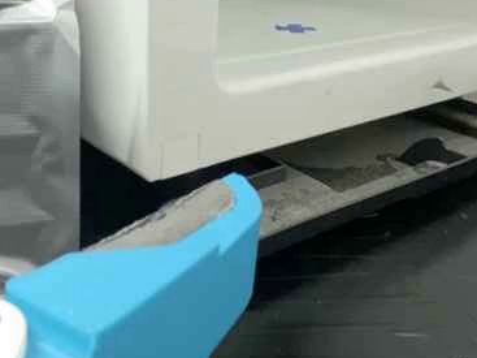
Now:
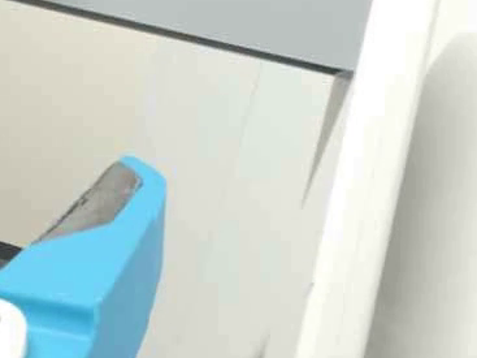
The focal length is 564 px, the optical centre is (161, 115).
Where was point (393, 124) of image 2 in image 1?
out of view
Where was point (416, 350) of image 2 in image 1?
out of view
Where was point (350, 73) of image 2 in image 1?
out of view
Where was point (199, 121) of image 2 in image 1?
out of view
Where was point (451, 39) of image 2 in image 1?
out of view
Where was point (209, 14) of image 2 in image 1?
out of view
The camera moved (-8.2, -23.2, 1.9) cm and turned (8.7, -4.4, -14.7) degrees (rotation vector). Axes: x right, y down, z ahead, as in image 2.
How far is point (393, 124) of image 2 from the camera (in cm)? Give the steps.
Same point in image 1: out of view, so can't triangulate
Depth: about 17.5 cm
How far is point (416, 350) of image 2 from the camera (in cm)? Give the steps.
Same point in image 1: out of view, so can't triangulate
Depth: about 21.6 cm
